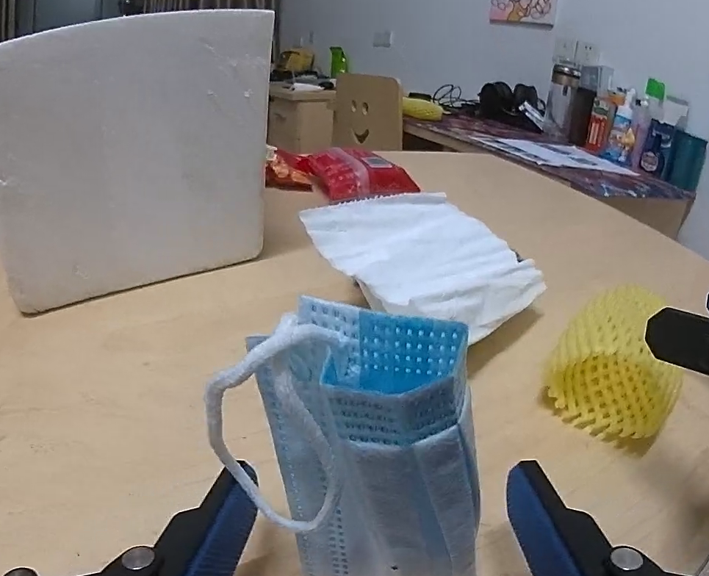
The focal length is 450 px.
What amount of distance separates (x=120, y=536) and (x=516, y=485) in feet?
0.407

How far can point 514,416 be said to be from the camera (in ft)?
0.593

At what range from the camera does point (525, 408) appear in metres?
0.184

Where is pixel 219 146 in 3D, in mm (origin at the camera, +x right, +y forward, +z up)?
(-78, 245, 83)

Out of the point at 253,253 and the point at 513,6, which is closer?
the point at 253,253

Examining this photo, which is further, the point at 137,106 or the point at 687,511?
the point at 137,106

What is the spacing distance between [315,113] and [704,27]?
4.471 feet

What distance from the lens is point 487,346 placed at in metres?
0.226

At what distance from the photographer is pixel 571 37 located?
1.125 m

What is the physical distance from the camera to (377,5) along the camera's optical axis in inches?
78.87

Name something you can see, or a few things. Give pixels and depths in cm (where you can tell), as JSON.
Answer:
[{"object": "folded blue face mask", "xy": [386, 448], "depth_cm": 7.3}, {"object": "net sleeve", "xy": [610, 375]}, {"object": "round wooden table", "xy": [11, 397], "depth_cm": 16.6}, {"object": "white foam box", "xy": [121, 162], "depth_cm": 21.8}]

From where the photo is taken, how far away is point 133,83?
0.201 metres

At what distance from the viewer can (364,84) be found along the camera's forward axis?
3.479 ft

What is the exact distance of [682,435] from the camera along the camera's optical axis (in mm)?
170

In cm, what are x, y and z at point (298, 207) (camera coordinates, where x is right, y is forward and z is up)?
(-5.0, 39.7, 7.2)

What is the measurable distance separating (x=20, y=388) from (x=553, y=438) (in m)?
0.247

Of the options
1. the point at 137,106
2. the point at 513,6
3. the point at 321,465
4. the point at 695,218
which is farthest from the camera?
the point at 513,6

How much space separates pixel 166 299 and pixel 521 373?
0.652 feet
